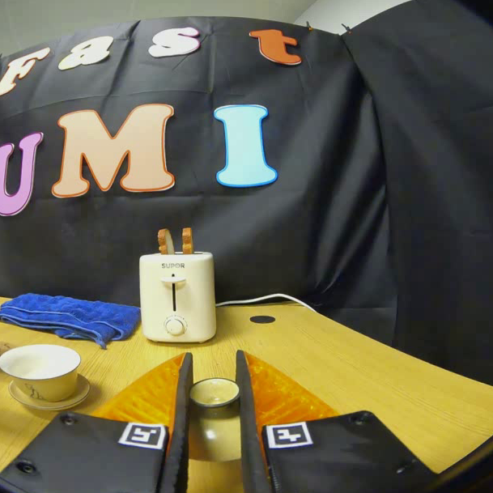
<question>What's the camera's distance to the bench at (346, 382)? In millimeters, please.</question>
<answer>Approx. 242 mm.</answer>
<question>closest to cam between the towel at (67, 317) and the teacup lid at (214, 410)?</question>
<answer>The teacup lid.</answer>
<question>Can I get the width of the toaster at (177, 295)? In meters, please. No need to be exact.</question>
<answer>Approx. 0.13 m.</answer>
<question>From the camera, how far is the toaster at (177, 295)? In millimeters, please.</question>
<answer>Approx. 417 mm.</answer>
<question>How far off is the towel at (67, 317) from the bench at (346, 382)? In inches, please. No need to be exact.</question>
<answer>Approx. 19 in.</answer>
